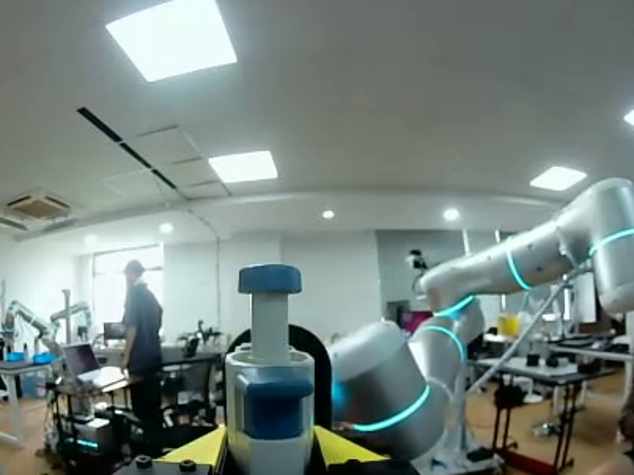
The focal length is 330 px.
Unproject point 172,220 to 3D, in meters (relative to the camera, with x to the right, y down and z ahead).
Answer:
(-1.983, -0.285, 4.347)

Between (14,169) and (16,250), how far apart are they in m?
2.45

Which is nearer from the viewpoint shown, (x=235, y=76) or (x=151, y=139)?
(x=235, y=76)

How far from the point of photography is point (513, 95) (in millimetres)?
2091

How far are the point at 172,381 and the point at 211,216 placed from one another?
8.460 feet

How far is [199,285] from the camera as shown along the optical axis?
5.23 metres

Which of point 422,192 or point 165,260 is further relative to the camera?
point 165,260

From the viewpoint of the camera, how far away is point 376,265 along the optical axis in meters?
5.49

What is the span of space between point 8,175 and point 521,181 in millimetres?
5725

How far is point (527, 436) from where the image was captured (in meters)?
2.18

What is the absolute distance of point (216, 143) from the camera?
2.77 meters

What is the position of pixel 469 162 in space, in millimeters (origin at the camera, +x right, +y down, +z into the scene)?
(1665, -873, 3336)

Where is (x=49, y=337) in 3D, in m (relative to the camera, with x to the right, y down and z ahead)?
(-2.159, 0.714, 1.981)

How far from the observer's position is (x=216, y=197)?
3.93 meters

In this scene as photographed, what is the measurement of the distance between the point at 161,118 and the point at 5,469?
2.97 meters

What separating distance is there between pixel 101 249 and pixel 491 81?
619.7 cm

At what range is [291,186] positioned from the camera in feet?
12.97

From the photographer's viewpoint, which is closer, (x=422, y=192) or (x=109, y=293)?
(x=422, y=192)

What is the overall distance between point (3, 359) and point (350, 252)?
221.41 inches

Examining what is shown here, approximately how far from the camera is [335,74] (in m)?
2.06

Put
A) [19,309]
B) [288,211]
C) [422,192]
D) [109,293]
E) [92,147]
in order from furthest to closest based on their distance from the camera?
[109,293] > [288,211] > [422,192] > [92,147] > [19,309]

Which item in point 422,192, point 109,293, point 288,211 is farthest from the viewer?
point 109,293

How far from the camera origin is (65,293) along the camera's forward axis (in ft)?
7.87
